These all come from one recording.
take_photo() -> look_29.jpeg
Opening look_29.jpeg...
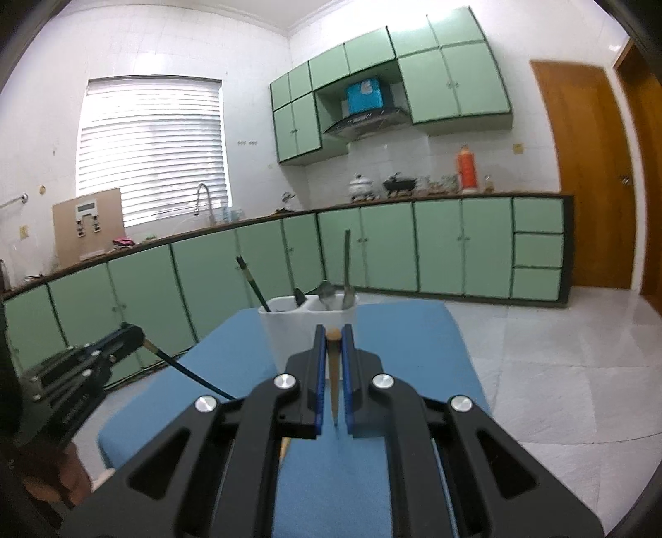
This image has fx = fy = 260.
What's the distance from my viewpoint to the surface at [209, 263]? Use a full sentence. The depth of the surface at [209, 263] is 5.1 feet.
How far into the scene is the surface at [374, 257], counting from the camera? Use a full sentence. The camera's distance to the surface at [374, 257] comes out to 6.9 feet.
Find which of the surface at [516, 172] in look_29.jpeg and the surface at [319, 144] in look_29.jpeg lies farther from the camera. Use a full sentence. Between the surface at [516, 172] in look_29.jpeg and the surface at [319, 144] in look_29.jpeg, the more distant from the lens is the surface at [319, 144] in look_29.jpeg.
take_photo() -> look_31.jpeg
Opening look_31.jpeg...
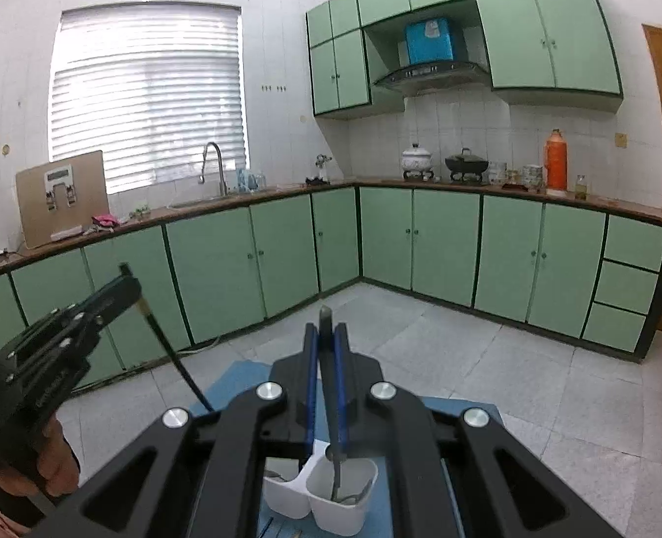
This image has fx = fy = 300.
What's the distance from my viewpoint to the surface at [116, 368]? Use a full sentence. Seen from the camera, the surface at [116, 368] lies at a depth of 4.1 feet.
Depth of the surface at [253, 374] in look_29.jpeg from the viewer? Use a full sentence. The depth of the surface at [253, 374] in look_29.jpeg is 1.3 feet.
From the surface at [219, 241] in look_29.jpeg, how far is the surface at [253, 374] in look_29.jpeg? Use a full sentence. The 3D distance between the surface at [219, 241] in look_29.jpeg and the surface at [253, 374] in look_29.jpeg comes to 4.6 feet.
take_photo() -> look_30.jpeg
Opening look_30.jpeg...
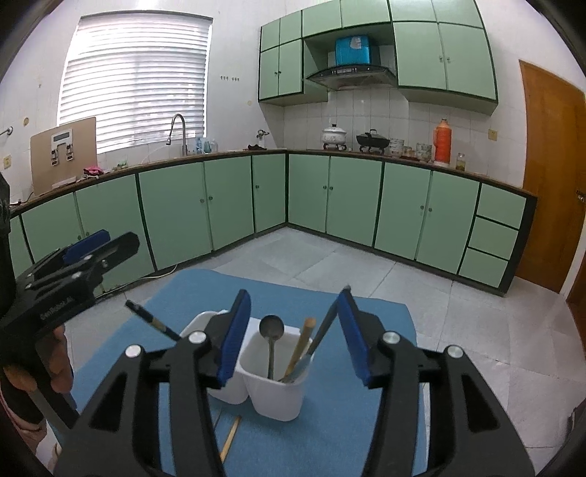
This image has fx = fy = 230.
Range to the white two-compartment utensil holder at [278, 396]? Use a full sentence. Relative to the camera, the white two-compartment utensil holder at [278, 396] sits at a depth of 0.6 feet.
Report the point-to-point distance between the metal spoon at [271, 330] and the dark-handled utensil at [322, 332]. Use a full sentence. A string stretched from the metal spoon at [271, 330] to the dark-handled utensil at [322, 332] would measure 0.3 feet.
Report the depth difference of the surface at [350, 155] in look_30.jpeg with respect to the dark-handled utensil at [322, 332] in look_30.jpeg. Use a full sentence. The surface at [350, 155] in look_30.jpeg sits deeper in the scene than the dark-handled utensil at [322, 332] in look_30.jpeg, by 4.9 feet.
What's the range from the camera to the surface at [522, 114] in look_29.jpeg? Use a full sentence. The surface at [522, 114] in look_29.jpeg sits 4.6 feet from the camera.
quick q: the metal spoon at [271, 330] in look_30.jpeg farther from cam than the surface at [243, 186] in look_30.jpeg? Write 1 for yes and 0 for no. 0
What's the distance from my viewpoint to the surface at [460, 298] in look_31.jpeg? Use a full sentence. The depth of the surface at [460, 298] in look_31.jpeg is 5.9 feet.
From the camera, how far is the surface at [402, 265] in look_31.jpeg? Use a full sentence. The z-distance from the camera to the surface at [402, 265] in look_31.jpeg is 6.8 feet.
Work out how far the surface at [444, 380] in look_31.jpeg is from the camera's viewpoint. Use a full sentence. The camera depth at the surface at [444, 380] in look_31.jpeg is 4.1 feet.
